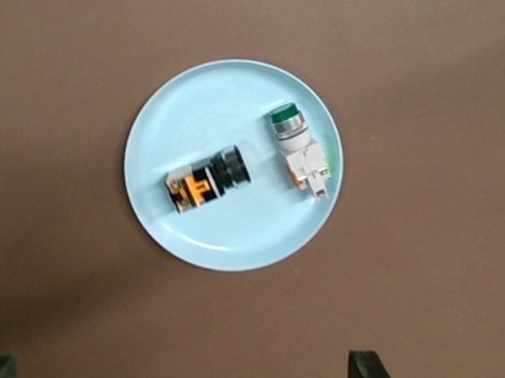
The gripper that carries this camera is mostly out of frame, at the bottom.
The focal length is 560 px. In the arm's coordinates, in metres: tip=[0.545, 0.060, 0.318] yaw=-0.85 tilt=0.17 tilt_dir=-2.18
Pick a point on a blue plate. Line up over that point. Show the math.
Blue plate: at (212, 107)
Spot straight below the gripper: (194, 132)
Error right in the image: about 0.016 m
Error up in the image: about 0.021 m
Image right, in the arm's axes = (cos(yaw), sin(yaw)) = (cos(-0.85), sin(-0.85)) = (0.660, -0.751)
Image up, in the arm's axes = (-sin(yaw), cos(yaw)) = (0.751, 0.660)
Move = error right * image right + error up * image up = 0.016 * (0.660, -0.751) + 0.021 * (0.751, 0.660) = (0.026, 0.002) m
Goal = tip + move = (0.545, 0.060) + (0.026, 0.002) = (0.571, 0.062) m
Length of the move = sqrt(0.026^2 + 0.002^2) = 0.026 m
Lined up before the move (within 0.02 m)? 0.026 >= 0.02, so no
